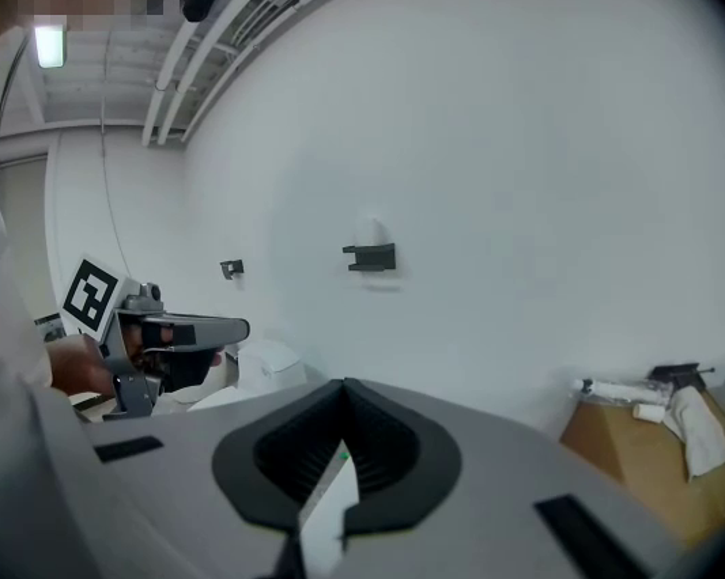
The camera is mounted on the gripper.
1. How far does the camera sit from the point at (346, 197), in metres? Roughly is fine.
That's 0.78 m.
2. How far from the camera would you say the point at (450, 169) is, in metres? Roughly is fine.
Estimated at 0.57 m.
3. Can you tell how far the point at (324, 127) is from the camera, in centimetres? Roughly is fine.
Its depth is about 73 cm.
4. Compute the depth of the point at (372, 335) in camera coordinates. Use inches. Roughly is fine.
About 35 in.
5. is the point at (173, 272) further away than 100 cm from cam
yep
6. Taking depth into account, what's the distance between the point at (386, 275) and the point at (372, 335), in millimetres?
I'd say 278 mm.
